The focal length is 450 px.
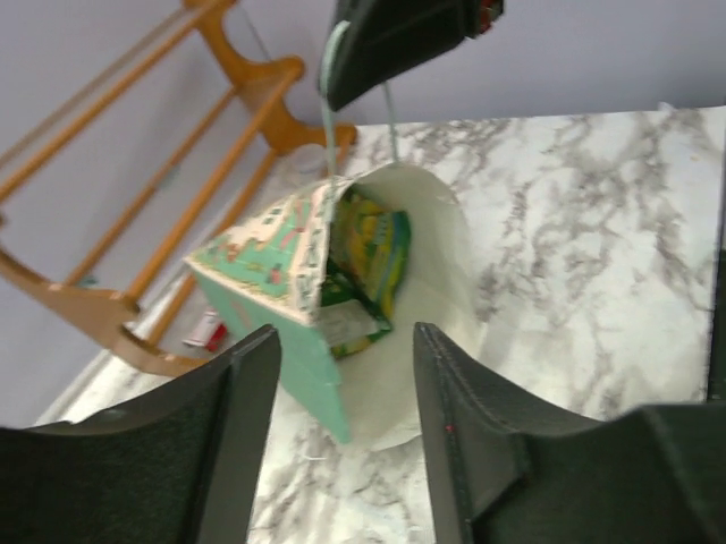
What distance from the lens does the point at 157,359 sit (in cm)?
54.1

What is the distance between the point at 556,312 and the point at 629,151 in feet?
0.854

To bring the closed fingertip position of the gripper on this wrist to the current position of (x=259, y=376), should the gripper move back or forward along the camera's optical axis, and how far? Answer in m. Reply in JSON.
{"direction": "back", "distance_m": 0.033}

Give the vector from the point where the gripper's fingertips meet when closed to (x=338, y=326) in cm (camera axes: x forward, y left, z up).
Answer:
(29.6, 2.1, -3.0)

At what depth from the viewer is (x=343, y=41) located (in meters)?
0.215

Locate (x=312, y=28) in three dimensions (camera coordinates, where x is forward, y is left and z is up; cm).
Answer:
(77.6, 9.6, 43.8)

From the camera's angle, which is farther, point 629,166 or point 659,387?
point 629,166

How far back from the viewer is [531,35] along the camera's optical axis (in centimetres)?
63.0

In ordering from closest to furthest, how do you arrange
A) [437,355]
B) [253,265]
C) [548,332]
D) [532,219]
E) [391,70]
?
[437,355] → [391,70] → [253,265] → [548,332] → [532,219]

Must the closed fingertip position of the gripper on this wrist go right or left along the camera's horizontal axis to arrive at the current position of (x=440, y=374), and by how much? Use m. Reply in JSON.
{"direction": "right", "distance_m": 0.023}

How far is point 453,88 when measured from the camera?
747 millimetres

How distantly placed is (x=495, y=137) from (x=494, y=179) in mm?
100

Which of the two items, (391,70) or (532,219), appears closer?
(391,70)

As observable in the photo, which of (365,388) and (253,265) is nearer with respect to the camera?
(253,265)

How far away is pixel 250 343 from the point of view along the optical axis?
119 mm

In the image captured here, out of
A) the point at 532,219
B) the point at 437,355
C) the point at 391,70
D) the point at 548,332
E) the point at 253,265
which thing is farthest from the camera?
the point at 532,219

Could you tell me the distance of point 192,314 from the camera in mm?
650

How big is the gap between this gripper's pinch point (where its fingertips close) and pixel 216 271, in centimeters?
26.8

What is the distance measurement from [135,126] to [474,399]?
689 mm

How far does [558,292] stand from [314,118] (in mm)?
681

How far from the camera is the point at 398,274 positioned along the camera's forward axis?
1.534 ft

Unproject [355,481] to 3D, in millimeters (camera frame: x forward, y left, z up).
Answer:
(407, 11, -187)

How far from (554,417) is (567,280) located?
43.4 centimetres

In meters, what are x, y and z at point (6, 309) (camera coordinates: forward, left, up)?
(0.575, 0.472, -0.042)

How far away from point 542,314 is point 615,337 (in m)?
0.068

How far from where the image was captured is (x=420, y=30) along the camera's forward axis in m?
0.224

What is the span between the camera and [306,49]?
815mm
